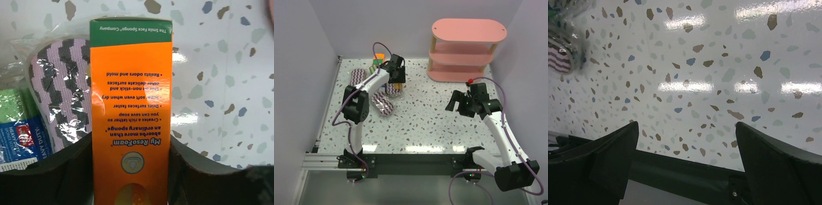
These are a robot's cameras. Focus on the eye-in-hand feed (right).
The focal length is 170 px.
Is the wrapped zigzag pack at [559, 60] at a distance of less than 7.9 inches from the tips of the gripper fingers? No.
